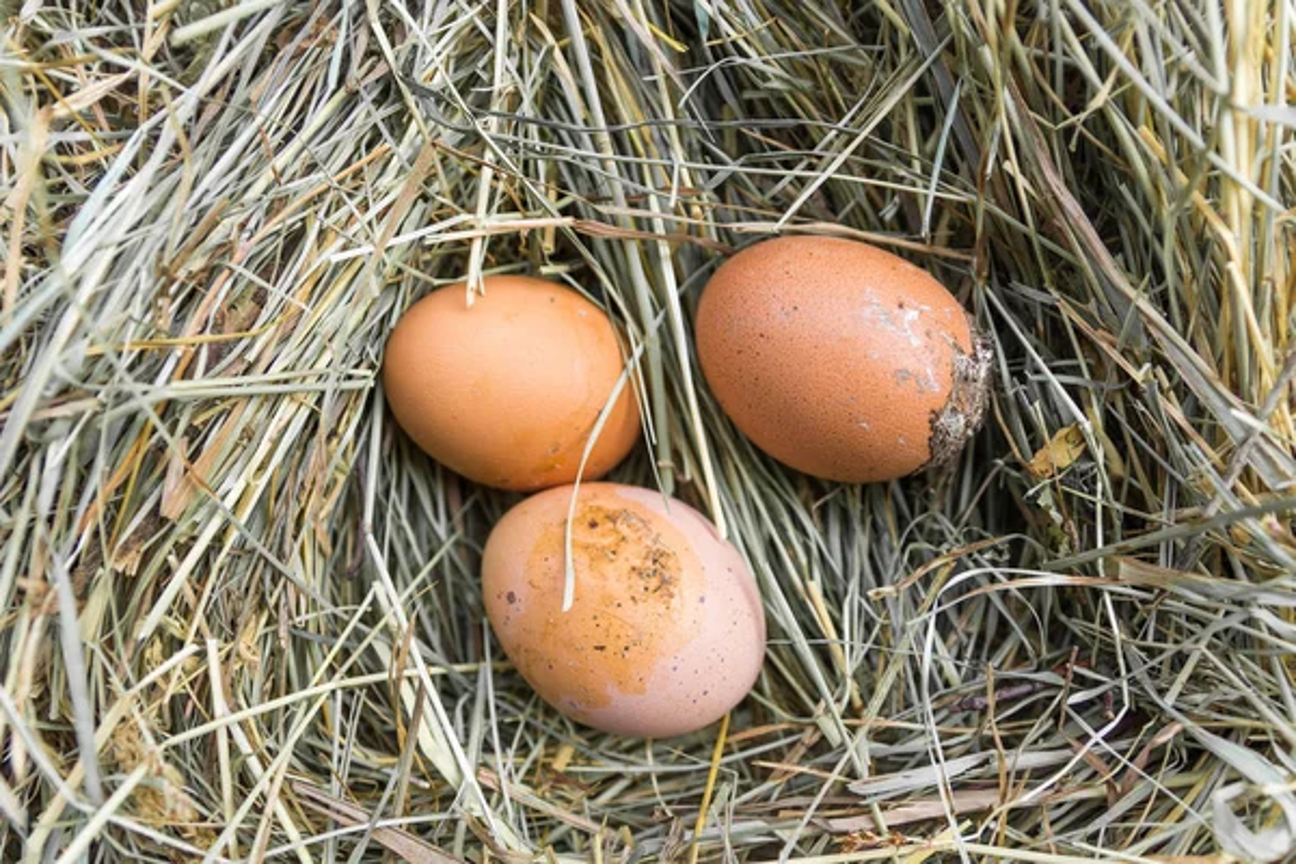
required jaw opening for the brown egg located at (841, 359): 1.7 inches
